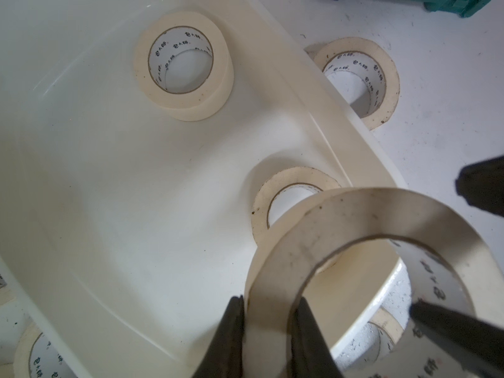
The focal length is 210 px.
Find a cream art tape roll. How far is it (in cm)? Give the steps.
Position in the image: (182, 32)
Edge pixels: (148, 97), (222, 36)
Apparent size = √((222 − 148)² + (97 − 36)²) = 96 px
Actual size ≈ 11.3 cm
Depth = focal length × actual size / apparent size = 210 × 11.3 / 96 = 24.7 cm
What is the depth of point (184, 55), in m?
0.291
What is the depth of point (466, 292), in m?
0.077
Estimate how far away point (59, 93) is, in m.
0.285
